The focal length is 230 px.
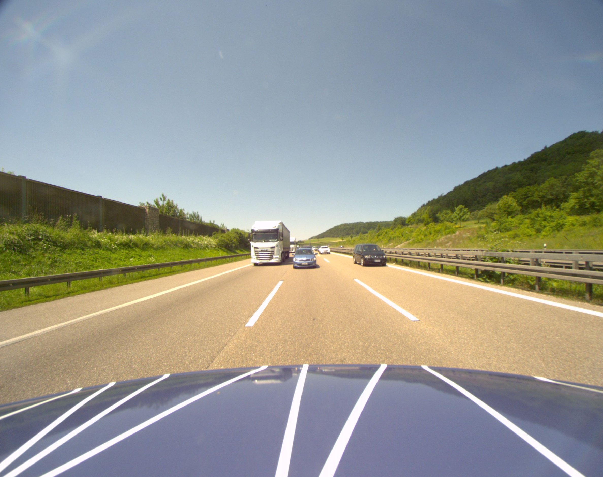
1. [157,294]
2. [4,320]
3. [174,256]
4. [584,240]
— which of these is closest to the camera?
[4,320]

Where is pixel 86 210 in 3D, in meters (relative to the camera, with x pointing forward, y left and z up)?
(17.15, 15.53, 1.98)

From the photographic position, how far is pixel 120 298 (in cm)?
840

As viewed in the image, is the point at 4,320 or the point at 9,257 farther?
the point at 9,257

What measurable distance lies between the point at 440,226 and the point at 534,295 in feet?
210

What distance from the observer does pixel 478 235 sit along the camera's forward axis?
1694 inches

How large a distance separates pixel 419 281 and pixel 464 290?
225 cm

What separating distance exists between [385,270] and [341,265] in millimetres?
4890

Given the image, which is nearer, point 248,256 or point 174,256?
point 174,256

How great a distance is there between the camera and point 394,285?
9.20 metres

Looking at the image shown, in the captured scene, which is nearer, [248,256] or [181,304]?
[181,304]

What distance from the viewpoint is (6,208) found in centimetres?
1255

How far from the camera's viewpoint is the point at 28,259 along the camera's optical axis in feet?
36.0

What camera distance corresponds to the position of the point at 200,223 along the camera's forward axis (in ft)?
139

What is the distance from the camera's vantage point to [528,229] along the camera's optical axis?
33.6 metres

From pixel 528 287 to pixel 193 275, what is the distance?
16.3m

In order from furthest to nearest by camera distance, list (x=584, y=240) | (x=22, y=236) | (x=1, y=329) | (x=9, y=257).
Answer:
(x=584, y=240)
(x=22, y=236)
(x=9, y=257)
(x=1, y=329)

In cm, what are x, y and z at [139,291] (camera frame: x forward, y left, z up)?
(957, 666, -219)

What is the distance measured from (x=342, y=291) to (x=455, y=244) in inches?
1906

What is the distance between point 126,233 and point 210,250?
10725 millimetres

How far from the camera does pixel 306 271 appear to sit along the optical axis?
14816mm

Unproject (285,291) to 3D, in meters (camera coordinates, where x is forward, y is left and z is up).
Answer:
(8.69, 0.58, -2.01)

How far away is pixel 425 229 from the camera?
234 ft
